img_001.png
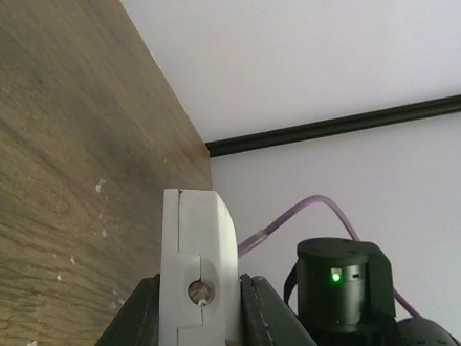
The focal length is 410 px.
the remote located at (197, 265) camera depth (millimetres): 84
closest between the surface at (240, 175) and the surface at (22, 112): surface at (22, 112)
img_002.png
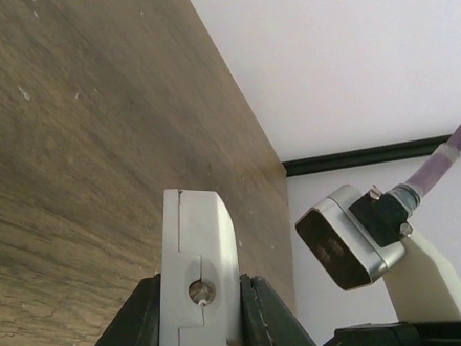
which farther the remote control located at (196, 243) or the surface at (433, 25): surface at (433, 25)
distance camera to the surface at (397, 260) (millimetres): 185
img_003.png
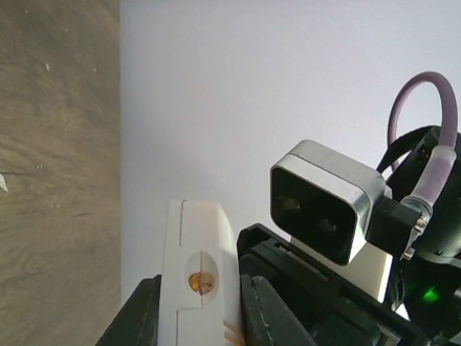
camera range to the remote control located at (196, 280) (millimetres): 86
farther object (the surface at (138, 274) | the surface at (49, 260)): surface at (138, 274)
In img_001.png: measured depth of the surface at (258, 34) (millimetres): 682
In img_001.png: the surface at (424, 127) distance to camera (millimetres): 931
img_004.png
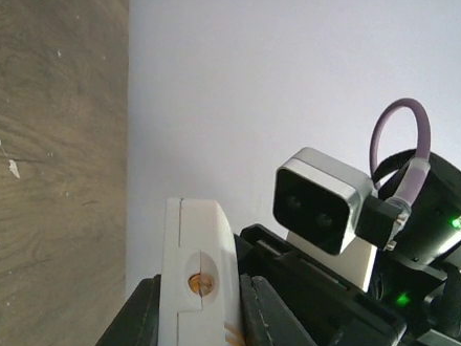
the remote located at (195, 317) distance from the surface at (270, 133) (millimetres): 758
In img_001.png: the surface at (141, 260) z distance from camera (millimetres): 465
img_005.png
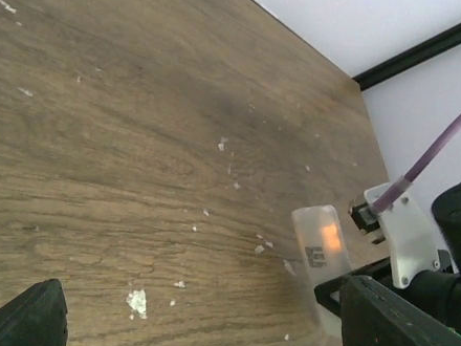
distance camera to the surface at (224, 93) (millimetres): 473
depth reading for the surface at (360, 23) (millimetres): 772
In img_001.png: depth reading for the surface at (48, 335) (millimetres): 280
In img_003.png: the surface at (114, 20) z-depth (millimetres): 759
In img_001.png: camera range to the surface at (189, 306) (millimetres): 80
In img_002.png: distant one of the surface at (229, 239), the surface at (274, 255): surface at (274, 255)
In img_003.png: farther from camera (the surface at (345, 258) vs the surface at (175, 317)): surface at (345, 258)
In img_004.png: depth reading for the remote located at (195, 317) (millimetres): 79
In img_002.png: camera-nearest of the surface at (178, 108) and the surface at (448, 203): surface at (178, 108)
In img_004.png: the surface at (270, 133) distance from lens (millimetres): 824
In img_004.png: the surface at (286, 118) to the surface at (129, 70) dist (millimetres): 333
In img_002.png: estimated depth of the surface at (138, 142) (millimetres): 349
